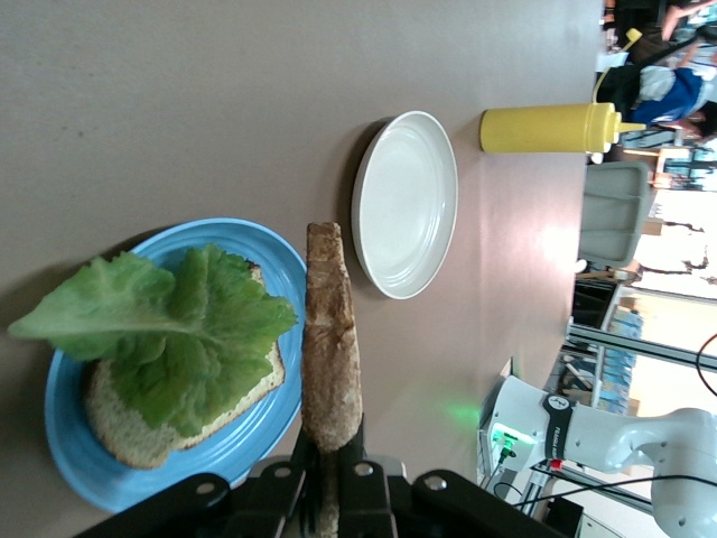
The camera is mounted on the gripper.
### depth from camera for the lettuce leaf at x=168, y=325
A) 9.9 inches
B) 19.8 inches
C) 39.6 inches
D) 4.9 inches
A

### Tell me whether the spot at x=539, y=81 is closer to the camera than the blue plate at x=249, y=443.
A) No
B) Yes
A

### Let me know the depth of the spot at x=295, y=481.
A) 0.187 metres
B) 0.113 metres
B

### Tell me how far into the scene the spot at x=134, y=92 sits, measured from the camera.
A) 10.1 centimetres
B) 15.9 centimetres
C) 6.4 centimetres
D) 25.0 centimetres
D

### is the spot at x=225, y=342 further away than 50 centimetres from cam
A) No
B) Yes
A

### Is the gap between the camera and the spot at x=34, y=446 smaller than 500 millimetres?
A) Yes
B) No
A

